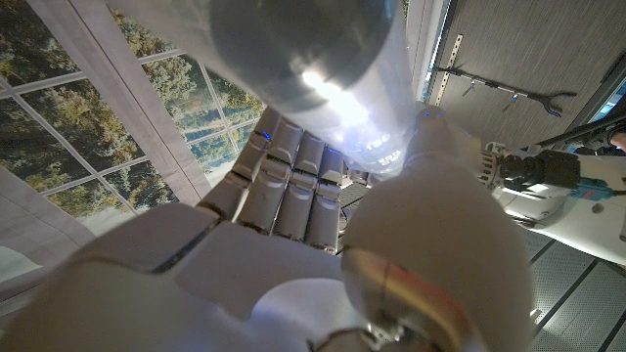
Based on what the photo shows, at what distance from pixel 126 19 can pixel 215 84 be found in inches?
7.21

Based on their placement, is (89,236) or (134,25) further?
(89,236)

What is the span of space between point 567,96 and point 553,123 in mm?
152

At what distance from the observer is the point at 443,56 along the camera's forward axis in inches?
71.83

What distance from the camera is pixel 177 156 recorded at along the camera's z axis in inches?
24.00

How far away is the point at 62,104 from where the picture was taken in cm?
44.7

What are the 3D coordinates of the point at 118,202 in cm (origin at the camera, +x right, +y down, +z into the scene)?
(-54.9, 4.8, 60.7)

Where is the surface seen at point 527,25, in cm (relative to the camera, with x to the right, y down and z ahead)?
(124.6, -86.4, 129.3)

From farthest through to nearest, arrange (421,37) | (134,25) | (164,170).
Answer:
(421,37), (164,170), (134,25)

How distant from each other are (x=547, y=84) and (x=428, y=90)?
0.797m

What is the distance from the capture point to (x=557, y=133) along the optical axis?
1310mm

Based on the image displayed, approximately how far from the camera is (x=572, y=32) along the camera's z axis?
3.745 feet

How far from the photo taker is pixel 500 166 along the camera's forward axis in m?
0.196

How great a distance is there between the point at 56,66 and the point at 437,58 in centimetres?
220.7

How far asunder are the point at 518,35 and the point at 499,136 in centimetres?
58.9

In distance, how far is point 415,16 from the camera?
711 mm

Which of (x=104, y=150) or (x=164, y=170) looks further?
(x=164, y=170)

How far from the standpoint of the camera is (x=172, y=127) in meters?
0.563

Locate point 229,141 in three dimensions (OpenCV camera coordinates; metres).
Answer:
(-0.261, -0.118, 0.651)

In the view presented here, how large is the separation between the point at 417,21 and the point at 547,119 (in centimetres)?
124.6

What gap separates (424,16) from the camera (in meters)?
0.711

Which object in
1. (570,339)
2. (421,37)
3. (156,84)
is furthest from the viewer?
(570,339)

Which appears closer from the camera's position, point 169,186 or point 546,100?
point 169,186
